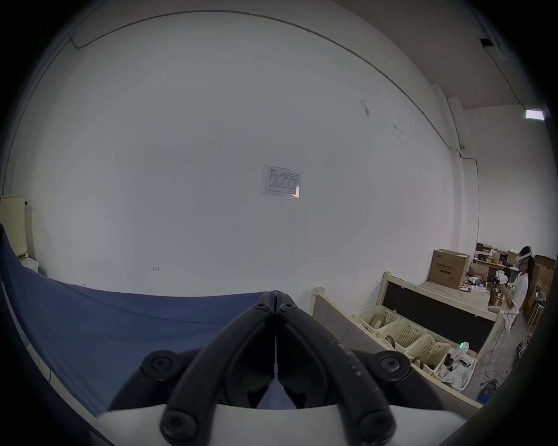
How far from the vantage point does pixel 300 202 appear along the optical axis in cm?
94.4

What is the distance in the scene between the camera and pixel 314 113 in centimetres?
92.4

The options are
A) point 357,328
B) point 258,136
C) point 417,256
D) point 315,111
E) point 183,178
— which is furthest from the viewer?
point 417,256

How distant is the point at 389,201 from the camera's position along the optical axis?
4.081ft

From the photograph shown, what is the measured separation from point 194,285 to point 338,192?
3.385 feet

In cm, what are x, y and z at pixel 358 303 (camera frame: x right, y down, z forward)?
(68.8, 69.8, 122.4)

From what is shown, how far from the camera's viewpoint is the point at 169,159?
677 millimetres

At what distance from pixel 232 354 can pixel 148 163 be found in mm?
949

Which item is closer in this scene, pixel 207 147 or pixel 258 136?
pixel 207 147

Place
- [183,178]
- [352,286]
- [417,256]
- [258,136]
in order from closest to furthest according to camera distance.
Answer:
[183,178] < [258,136] < [352,286] < [417,256]

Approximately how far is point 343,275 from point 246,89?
140.1 centimetres

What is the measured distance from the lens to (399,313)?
109.8cm

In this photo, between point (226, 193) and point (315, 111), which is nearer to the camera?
point (226, 193)

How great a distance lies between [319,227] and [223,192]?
597mm

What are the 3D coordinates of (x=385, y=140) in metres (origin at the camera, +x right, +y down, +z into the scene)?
(0.978, -0.760, 1.189)

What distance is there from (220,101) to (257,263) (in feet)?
3.104

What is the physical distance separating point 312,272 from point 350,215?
46.7 centimetres

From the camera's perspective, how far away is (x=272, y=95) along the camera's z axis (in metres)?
0.816

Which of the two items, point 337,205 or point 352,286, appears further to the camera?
point 352,286

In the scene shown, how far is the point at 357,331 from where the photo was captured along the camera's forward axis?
22.83 inches

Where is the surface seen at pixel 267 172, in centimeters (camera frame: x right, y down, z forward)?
(-6.1, -27.5, 86.3)

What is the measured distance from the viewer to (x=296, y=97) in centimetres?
86.9

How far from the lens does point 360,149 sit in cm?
108.0
